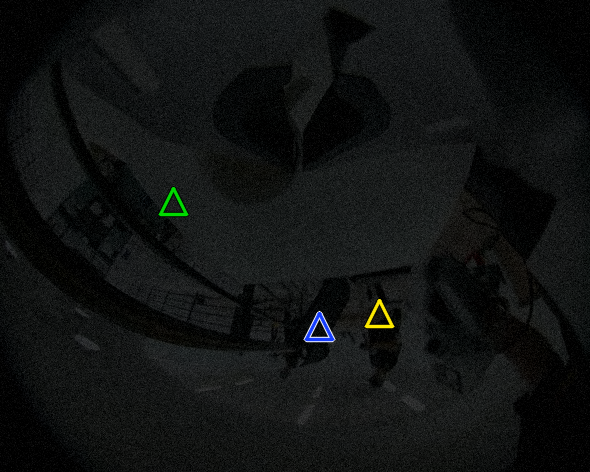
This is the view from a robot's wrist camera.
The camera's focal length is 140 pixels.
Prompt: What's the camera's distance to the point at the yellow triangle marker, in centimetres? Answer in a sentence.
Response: It's roughly 101.4 centimetres from the lens.

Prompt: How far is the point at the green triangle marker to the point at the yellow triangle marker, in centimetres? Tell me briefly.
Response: ~144.9 centimetres

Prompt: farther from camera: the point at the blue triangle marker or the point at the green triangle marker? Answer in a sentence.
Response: The point at the blue triangle marker is further away.

